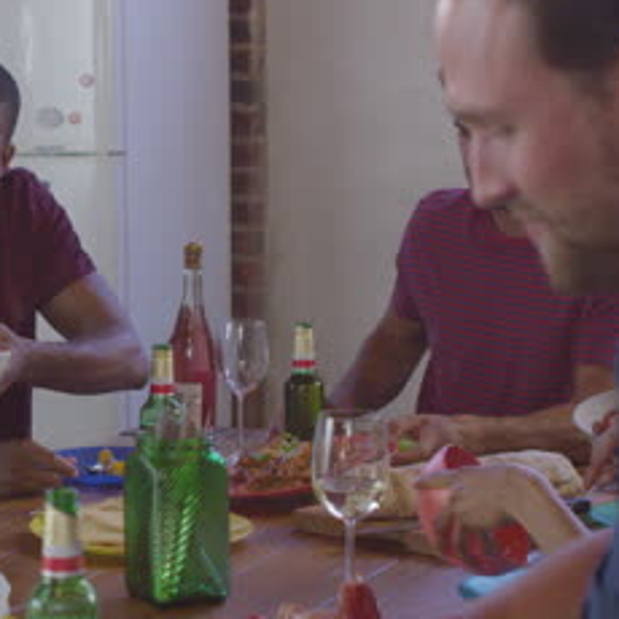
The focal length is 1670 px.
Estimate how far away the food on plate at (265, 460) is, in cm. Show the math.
Opposite edges: (230, 470), (311, 470)
Real span ~ 10.3 cm
Span in the image = 311 - 230 = 81 px
Distance = focal length * real span / span in the image = 1670 * 10.3 / 81 = 212.4 cm
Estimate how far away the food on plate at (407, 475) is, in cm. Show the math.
Opposite edges: (381, 496), (578, 470)
Real span ~ 24.1 cm
Span in the image = sqrt((578 - 381)**2 + (496 - 470)**2) = 199 px
Distance = focal length * real span / span in the image = 1670 * 24.1 / 199 = 202.2 cm
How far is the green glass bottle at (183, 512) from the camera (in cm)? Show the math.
Opposite edges: (176, 393), (182, 605)
Real span ~ 21.1 cm
Span in the image = sqrt((182 - 176)**2 + (605 - 393)**2) = 212 px
Distance = focal length * real span / span in the image = 1670 * 21.1 / 212 = 166.2 cm
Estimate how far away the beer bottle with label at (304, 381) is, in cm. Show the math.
Opposite edges: (304, 322), (304, 441)
Real span ~ 17.1 cm
Span in the image = 441 - 322 = 119 px
Distance = focal length * real span / span in the image = 1670 * 17.1 / 119 = 240.0 cm
